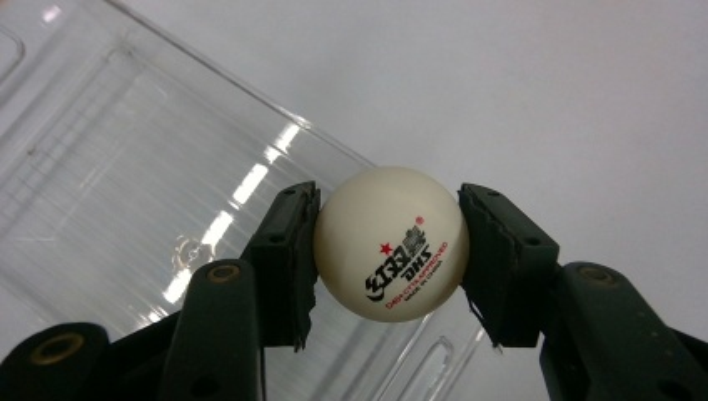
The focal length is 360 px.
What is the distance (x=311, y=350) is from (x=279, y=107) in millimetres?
139

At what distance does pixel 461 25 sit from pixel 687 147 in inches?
5.88

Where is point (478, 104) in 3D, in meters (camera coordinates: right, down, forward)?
(0.074, -0.057, 0.215)

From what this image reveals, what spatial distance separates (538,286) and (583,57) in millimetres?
213

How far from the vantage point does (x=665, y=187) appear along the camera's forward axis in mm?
206

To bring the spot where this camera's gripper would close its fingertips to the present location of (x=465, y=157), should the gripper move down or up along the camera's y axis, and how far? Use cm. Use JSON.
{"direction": "up", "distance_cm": 3.2}

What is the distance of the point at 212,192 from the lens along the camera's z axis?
20.9 centimetres

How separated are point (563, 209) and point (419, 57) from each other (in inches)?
4.81

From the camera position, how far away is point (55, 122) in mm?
216

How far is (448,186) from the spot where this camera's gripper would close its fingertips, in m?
0.106

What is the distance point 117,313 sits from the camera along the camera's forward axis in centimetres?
20.0

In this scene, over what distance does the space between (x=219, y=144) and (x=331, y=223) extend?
0.521 ft

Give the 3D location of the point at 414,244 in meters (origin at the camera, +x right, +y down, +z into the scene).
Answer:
(0.012, 0.009, 0.071)

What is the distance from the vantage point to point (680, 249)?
20.1cm

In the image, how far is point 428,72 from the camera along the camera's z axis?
0.716 feet

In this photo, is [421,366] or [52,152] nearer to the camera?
[421,366]

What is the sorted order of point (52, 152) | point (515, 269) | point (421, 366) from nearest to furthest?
point (515, 269) → point (421, 366) → point (52, 152)

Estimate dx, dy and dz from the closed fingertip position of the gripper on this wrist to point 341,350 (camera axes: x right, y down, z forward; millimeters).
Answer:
(-16, 73, 81)

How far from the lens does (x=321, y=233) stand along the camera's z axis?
0.080 metres

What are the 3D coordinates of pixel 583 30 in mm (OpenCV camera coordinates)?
(141, -104, 221)

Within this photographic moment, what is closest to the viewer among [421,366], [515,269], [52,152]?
[515,269]

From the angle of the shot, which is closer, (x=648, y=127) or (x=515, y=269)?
(x=515, y=269)

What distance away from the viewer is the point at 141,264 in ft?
0.667

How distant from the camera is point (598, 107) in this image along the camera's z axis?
0.213 metres

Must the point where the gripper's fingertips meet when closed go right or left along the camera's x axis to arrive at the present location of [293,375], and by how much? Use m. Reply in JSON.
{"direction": "left", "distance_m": 0.042}

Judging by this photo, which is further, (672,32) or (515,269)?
(672,32)

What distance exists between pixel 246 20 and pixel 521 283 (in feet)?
0.745
